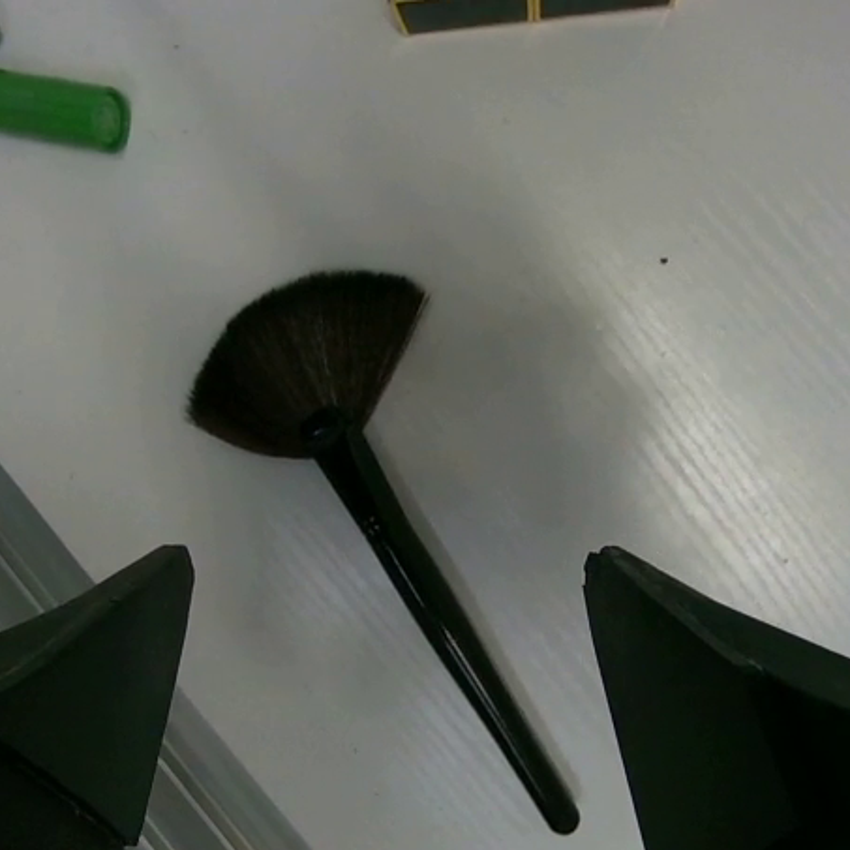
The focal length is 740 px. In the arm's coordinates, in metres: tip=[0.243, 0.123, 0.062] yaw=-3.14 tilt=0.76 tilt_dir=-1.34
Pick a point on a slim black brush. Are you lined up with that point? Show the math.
Slim black brush: at (293, 379)
Where the gripper would land, going straight down: (442, 500)
Offset right in the image: about -0.043 m
Offset up in the image: about 0.037 m
Image right, in the arm's axes = (cos(yaw), sin(yaw)) = (cos(-3.14), sin(-3.14)) = (-1.000, -0.002)
Image up, in the arm's axes = (-sin(yaw), cos(yaw)) = (0.002, -1.000)
Move = offset right * image right + offset up * image up = -0.043 * (-1.000, -0.002) + 0.037 * (0.002, -1.000) = (0.043, -0.037) m
Target = tip + move = (0.243, 0.123) + (0.043, -0.037) = (0.286, 0.086) m
Distance to move = sqrt(0.043^2 + (-0.037)^2) = 0.057 m
Lined up (within 0.02 m)? 0.057 >= 0.02, so no
